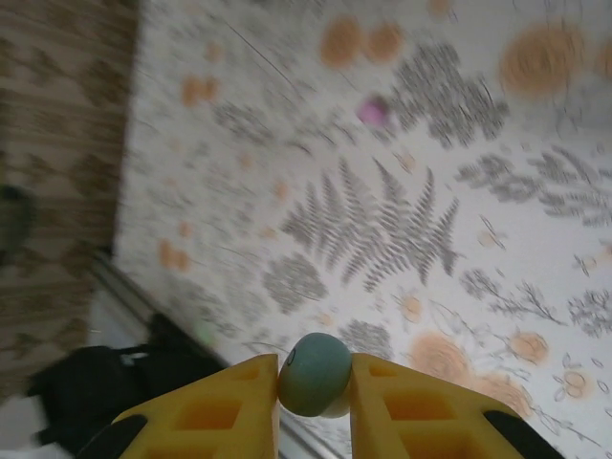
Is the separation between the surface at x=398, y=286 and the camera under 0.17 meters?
no
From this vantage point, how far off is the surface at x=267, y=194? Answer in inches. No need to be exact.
14 inches
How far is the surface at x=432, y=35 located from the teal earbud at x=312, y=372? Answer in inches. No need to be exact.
10 inches
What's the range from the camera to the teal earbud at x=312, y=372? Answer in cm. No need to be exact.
8 centimeters
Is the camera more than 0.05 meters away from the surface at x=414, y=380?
yes
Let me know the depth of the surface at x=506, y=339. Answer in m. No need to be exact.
0.22 meters
